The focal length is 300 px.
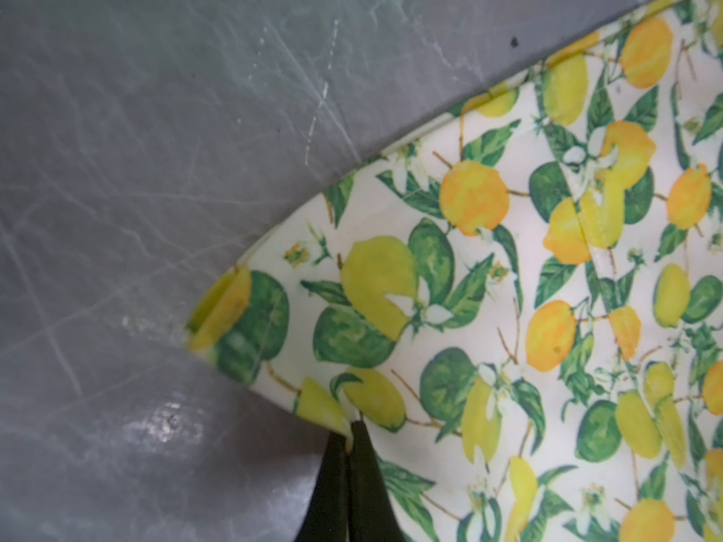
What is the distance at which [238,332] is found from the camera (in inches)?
3.32

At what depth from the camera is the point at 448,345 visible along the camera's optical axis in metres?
0.098

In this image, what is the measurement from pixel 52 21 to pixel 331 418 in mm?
122

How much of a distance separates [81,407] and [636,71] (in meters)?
0.205

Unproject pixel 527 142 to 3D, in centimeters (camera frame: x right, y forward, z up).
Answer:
(5.5, 10.2, 4.0)

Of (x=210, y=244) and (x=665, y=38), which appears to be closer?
(x=210, y=244)

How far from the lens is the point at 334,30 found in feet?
0.289

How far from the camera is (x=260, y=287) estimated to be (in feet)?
0.276

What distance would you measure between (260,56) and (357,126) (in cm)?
3.2

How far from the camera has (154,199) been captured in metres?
0.081

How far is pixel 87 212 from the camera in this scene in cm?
7.8

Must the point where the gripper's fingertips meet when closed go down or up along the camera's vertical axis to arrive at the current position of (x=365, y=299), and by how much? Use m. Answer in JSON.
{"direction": "up", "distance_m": 0.041}

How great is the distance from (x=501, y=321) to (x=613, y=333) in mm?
51

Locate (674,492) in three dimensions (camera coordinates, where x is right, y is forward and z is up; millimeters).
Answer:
(126, 129, -84)

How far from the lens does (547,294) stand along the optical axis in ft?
0.357

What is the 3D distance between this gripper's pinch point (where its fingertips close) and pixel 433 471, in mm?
29

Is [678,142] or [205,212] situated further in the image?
[678,142]

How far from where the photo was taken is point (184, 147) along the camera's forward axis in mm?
82

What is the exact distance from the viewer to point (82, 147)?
0.076 meters

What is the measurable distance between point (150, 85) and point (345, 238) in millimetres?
65

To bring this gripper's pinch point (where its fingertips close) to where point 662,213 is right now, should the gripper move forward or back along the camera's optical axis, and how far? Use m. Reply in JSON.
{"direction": "forward", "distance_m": 0.024}

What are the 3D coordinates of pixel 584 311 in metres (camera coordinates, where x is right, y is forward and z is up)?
(0.081, 0.114, -0.014)

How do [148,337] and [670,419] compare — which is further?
[670,419]

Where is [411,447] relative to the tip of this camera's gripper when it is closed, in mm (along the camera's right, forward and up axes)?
(19, 1, -3)

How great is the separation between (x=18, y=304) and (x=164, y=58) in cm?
7.2
